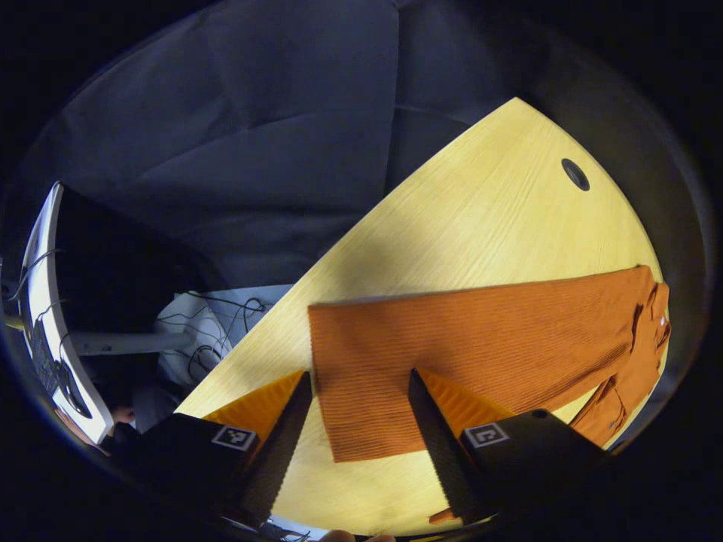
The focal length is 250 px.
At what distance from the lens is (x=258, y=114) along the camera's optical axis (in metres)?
0.307

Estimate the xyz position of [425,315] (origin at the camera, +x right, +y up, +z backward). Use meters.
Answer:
(0.038, -0.031, -0.140)

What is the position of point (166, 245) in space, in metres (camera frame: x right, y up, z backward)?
(-0.631, 0.101, -0.589)

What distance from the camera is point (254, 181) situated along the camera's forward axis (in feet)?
1.551

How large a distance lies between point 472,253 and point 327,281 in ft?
0.330

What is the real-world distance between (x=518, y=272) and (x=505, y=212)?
0.183 ft

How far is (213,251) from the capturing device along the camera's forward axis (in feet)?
2.300

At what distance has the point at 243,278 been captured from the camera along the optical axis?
2.611ft

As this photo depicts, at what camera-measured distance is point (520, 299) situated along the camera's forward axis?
0.146 metres

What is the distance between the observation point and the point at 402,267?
0.488 feet

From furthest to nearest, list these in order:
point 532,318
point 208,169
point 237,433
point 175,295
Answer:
1. point 175,295
2. point 208,169
3. point 532,318
4. point 237,433

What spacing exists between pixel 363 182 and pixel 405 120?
21.8 cm

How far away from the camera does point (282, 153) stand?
1.384 feet

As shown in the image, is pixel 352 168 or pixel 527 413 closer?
pixel 527 413

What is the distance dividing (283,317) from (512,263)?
16.6 centimetres

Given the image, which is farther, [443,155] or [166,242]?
[166,242]

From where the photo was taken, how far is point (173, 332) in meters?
0.646

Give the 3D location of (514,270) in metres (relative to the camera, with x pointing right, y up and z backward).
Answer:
(0.114, 0.001, -0.154)

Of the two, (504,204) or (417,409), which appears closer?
(417,409)

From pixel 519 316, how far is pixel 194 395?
24.2 centimetres

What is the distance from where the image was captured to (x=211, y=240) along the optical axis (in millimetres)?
656

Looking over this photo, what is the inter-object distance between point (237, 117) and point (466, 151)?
377 millimetres

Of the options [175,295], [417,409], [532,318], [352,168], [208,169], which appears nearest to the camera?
[417,409]
